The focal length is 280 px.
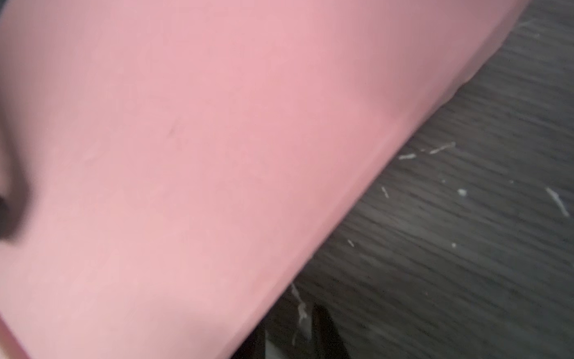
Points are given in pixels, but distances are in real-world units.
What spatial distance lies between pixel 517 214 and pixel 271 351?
9.2cm

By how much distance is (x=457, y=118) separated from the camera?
83 millimetres

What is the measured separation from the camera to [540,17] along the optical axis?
0.249 ft

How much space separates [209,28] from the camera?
0.065 m

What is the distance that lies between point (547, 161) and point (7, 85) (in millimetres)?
157

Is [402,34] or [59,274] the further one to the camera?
[59,274]

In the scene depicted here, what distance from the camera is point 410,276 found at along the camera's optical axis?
90 millimetres

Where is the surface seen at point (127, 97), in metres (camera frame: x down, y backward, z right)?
(-0.020, -0.071, -0.041)

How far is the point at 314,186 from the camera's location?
59 mm

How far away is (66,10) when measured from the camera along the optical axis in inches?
2.97

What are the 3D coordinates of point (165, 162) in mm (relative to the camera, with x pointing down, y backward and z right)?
(-4, -67, -29)

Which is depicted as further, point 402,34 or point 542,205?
point 542,205

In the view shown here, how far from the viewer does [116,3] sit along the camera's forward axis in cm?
7.2

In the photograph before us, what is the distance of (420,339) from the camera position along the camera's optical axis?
90mm

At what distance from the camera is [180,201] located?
0.218ft

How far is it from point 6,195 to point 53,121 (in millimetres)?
25

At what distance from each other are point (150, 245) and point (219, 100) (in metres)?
0.037

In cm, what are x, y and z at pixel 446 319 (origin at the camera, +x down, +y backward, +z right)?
(4.1, -8.8, 5.0)

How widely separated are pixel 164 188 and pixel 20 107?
0.051m
